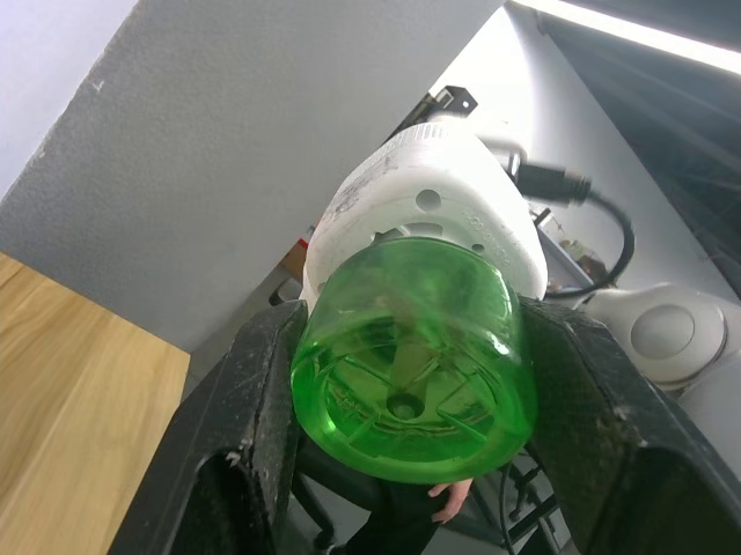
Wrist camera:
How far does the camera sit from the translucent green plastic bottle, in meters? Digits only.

0.083

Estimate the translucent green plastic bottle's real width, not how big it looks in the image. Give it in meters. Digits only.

0.042

